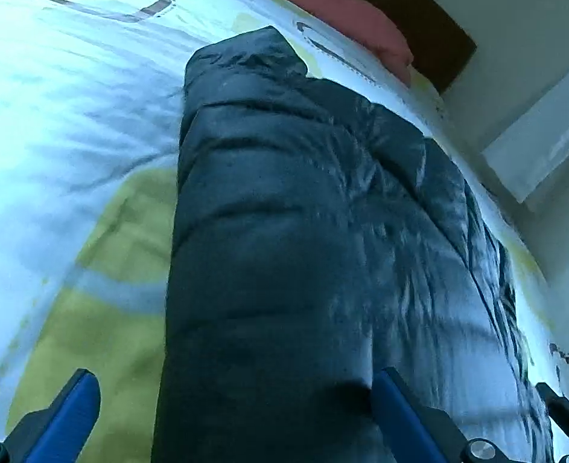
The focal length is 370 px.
> Is the point at (414, 462) further away from the camera than the point at (220, 49)? (yes/no)
no
> The point at (298, 190) — depth (centimetres)?
15.7 cm
> What is the distance between the camera and the point at (170, 58) (centimetres)?
32.6 cm
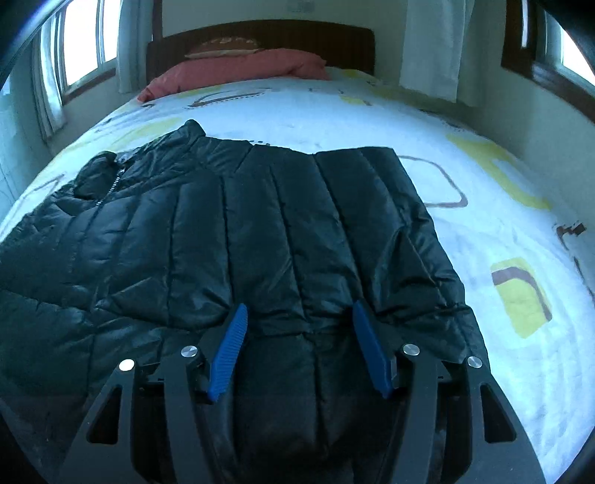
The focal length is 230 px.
> Is the point at (359, 131) further away from the camera than the point at (241, 442)? (yes/no)
yes
> The point at (228, 142) — depth (centimetres)?
22.3 cm
> What is the distance between the camera and the point at (293, 278) (centimetres)?
12.0 cm
